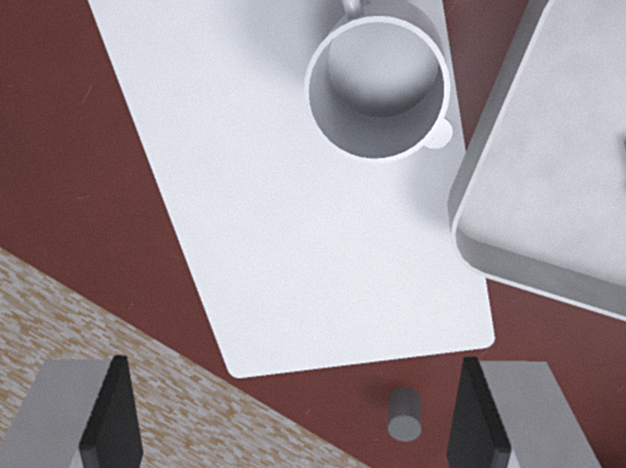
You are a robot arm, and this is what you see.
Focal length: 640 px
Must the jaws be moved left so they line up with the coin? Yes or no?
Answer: No.
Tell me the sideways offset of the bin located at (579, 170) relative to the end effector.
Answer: Right by 20.7 centimeters.
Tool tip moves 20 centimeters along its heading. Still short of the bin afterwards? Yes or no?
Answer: Yes.
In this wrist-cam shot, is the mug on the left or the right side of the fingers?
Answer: Right.
